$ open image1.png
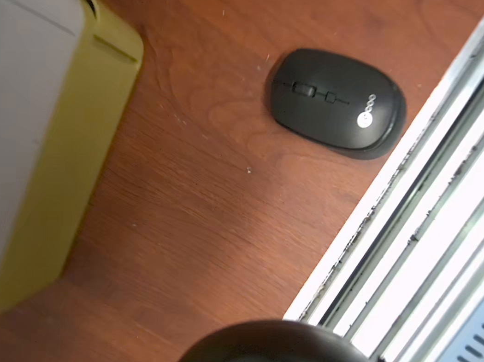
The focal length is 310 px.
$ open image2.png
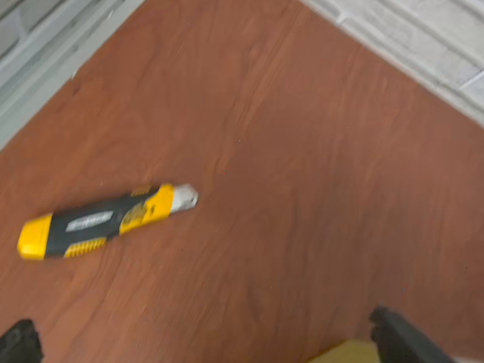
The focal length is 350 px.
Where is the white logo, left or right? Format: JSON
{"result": "left"}

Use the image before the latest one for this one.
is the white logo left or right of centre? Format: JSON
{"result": "right"}

